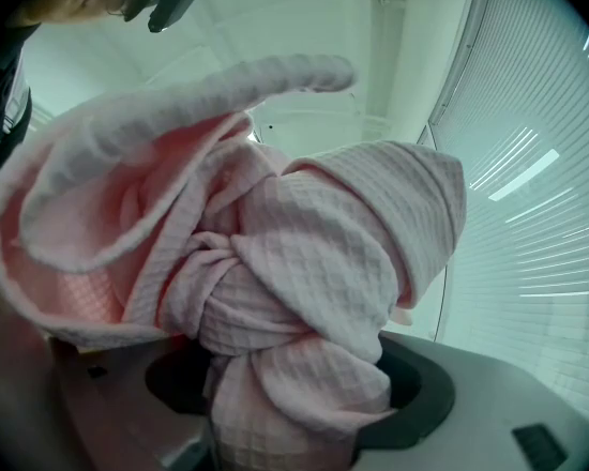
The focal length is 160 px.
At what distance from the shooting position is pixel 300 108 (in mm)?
1932

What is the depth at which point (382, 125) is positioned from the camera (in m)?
1.828

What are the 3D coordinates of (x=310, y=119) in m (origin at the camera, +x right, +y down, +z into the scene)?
(0.223, -1.672, 2.080)

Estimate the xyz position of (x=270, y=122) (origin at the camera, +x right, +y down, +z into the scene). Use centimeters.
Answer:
(-36.2, -173.8, 222.9)

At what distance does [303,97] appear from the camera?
176.9 cm

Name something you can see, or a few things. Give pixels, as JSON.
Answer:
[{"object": "cloth", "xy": [302, 274]}]

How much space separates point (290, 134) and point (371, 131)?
3.997ft

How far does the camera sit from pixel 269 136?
2.503 meters

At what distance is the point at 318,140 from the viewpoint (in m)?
2.447

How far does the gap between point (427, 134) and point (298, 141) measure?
83.90 inches

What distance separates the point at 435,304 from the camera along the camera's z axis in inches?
21.65

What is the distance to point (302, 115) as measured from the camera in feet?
6.657

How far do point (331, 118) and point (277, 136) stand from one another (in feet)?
3.042

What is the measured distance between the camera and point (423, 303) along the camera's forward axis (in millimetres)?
647

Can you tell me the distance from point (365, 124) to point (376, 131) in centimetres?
18.0
